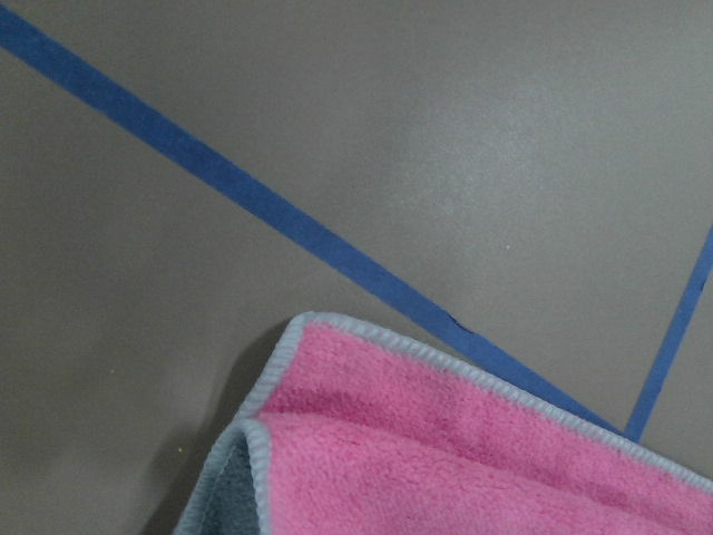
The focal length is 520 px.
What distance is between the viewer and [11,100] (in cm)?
14.5

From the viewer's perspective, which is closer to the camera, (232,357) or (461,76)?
(232,357)

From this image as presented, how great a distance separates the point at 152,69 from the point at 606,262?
18.6 cm

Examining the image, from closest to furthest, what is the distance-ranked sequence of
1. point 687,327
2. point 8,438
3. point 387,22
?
point 8,438, point 387,22, point 687,327

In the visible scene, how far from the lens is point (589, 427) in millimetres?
208

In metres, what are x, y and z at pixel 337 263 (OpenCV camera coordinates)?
(-0.007, -0.002, 0.176)

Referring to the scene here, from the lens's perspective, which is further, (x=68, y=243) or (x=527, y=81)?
(x=527, y=81)

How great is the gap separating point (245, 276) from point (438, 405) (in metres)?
0.082

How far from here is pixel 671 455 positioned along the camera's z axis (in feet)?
0.748

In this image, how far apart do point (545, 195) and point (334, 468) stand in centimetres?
13.1

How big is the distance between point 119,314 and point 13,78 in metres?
0.073

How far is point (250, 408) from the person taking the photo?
0.524 feet

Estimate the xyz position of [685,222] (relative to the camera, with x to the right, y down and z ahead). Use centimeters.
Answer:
(14.8, -2.1, 23.1)

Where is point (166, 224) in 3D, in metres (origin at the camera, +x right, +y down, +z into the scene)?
(-0.058, -0.014, 0.158)

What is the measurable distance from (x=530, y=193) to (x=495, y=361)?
0.221 ft

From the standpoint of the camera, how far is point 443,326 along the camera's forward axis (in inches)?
7.50

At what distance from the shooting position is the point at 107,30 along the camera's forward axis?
6.03 inches

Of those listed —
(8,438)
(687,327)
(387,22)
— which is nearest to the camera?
(8,438)

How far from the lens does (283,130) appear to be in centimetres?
17.1

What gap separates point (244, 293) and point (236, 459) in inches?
1.99

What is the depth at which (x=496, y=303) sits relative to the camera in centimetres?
19.8

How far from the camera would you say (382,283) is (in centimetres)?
18.2

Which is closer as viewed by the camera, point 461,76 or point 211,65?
point 211,65
